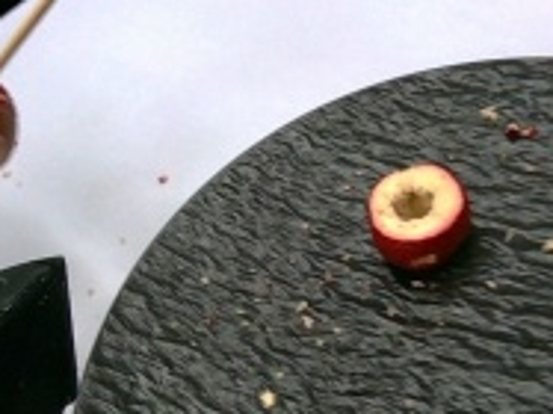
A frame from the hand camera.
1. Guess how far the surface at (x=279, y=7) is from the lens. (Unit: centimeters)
The camera is separated from the surface at (x=279, y=7) by 32.8 cm.
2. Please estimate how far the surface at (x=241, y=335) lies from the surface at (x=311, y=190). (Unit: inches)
The surface at (x=241, y=335) and the surface at (x=311, y=190) sit about 2.1 in from each other.
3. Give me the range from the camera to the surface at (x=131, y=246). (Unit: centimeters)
The range from the camera to the surface at (x=131, y=246) is 25.0 cm.
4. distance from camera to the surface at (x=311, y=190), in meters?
The surface at (x=311, y=190) is at a depth of 0.212 m.
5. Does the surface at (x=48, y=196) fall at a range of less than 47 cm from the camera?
yes
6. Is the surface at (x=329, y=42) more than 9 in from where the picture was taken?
yes
